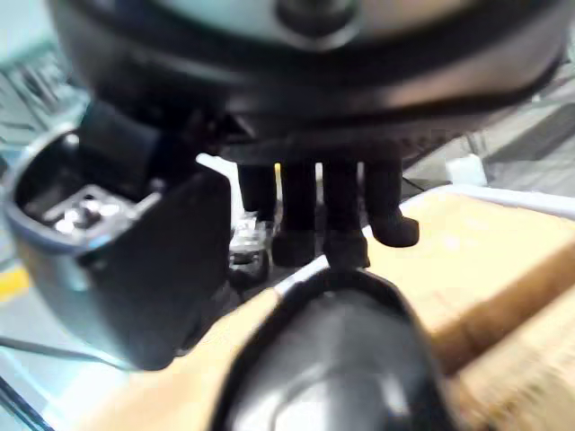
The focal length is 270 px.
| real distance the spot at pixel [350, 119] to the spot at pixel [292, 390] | 14 cm. |
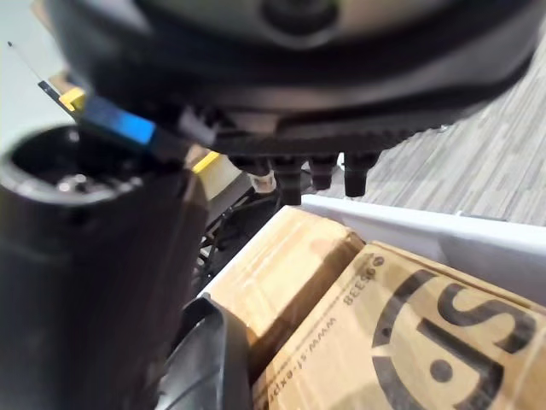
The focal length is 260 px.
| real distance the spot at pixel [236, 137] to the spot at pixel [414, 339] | 14 cm. |
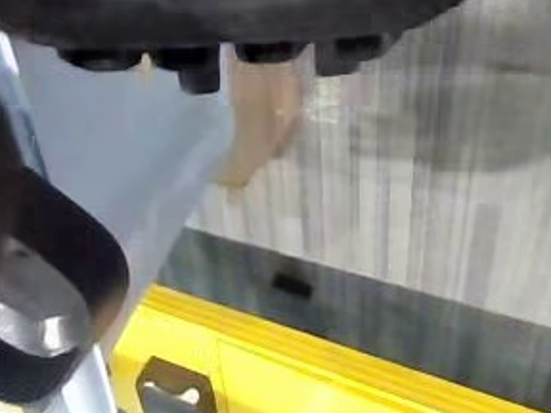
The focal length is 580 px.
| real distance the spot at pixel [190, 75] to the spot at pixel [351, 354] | 74 cm. |
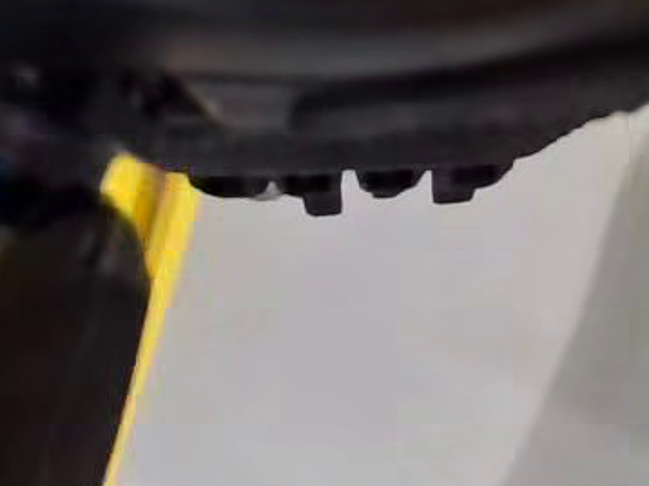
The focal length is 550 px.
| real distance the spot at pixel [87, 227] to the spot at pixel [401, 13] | 3 cm. |
